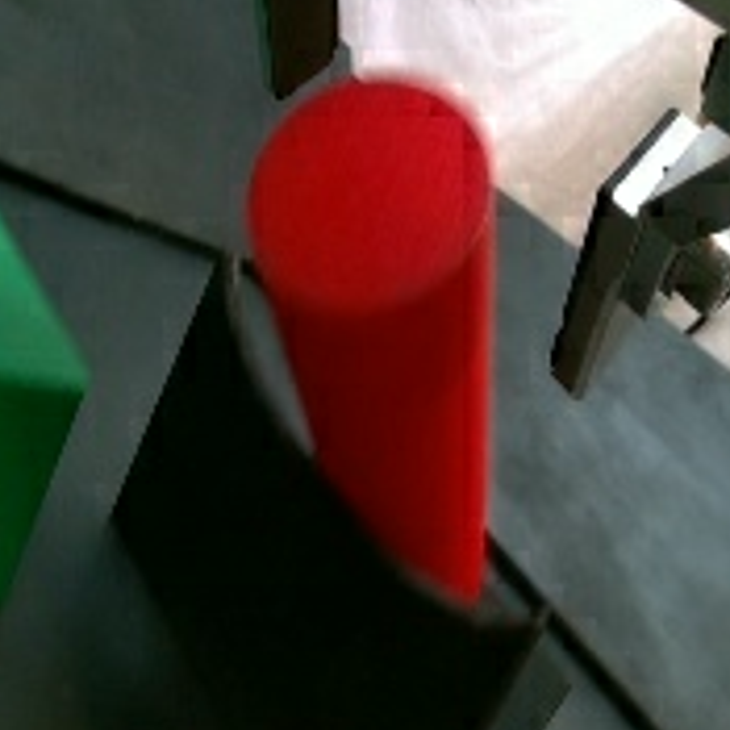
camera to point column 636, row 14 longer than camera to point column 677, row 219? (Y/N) Y
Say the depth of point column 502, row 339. 17.8 inches
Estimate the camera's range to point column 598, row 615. 13.9 inches
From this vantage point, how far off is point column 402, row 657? 6.0 inches
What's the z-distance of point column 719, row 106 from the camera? 3.6 inches
